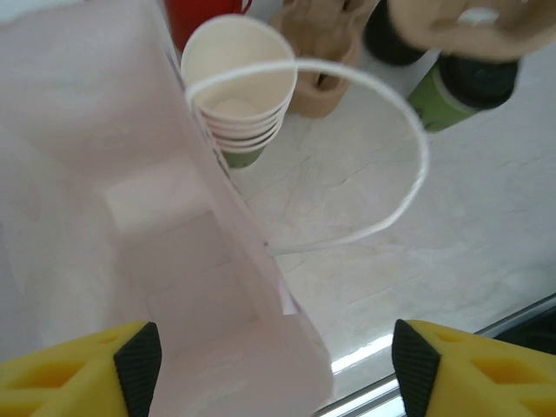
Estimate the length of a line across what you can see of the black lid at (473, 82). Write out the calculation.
True size ≈ 7.3 cm
Edge pixels: (442, 80), (514, 86)
Apparent size = √((514 − 442)² + (86 − 80)²) = 72 px
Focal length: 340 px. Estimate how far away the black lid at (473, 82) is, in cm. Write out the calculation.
Depth = focal length × true size / apparent size = 340 × 7.3 / 72 = 34.5 cm
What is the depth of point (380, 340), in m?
0.41
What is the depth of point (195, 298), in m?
0.39
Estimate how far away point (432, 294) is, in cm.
42.4
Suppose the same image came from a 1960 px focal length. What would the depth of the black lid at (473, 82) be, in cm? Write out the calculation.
Depth = focal length × true size / apparent size = 1960 × 7.3 / 72 = 198.7 cm
